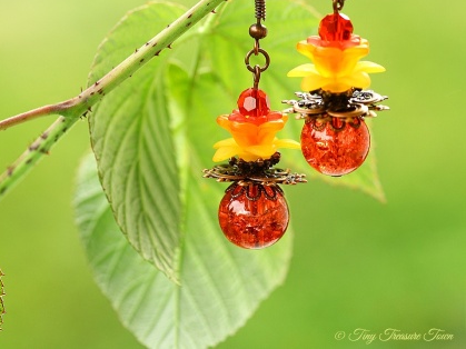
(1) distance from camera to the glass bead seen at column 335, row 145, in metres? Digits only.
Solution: 0.218
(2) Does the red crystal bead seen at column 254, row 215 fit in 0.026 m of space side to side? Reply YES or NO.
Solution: YES
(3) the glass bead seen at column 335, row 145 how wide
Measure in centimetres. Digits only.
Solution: 1.1
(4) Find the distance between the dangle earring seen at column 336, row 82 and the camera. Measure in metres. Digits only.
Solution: 0.216
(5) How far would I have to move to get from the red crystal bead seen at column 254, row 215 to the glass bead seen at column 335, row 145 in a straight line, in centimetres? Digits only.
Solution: 1.9
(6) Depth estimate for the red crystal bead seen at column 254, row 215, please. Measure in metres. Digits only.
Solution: 0.220
